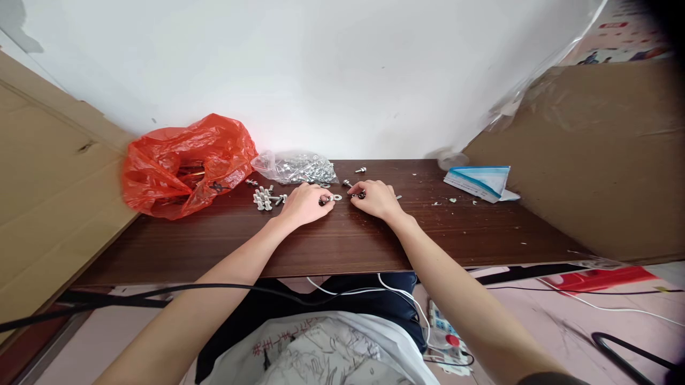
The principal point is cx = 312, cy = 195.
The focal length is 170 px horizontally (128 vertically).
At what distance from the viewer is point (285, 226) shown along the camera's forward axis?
25.1cm

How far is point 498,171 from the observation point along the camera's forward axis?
36.9 cm

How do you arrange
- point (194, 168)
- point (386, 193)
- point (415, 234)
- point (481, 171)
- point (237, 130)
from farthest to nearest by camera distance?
point (194, 168) → point (481, 171) → point (237, 130) → point (386, 193) → point (415, 234)

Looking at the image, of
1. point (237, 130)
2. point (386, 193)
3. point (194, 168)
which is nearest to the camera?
point (386, 193)

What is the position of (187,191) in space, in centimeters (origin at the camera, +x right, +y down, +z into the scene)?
(-25.8, -1.0, 35.6)

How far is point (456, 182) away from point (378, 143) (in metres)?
0.231

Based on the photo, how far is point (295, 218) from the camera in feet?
0.864

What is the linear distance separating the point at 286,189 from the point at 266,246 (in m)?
0.205

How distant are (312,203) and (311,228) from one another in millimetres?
65

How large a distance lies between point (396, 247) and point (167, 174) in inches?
17.70

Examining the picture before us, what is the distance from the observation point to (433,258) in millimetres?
228

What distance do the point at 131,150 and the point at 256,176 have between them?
0.217 metres

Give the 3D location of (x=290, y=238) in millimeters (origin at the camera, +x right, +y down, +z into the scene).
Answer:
(-37, 97, 290)

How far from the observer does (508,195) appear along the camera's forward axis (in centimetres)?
39.7

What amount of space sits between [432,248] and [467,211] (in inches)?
8.31

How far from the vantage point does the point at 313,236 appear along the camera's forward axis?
0.965 ft

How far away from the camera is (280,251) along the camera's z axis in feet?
0.893

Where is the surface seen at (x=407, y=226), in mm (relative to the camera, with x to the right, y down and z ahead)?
(144, 64, 262)

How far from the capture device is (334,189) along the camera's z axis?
1.321 ft

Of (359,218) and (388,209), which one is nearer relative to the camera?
(388,209)

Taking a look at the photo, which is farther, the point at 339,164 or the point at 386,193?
the point at 339,164

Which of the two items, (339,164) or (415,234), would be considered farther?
(339,164)

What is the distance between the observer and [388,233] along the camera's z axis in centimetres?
30.6
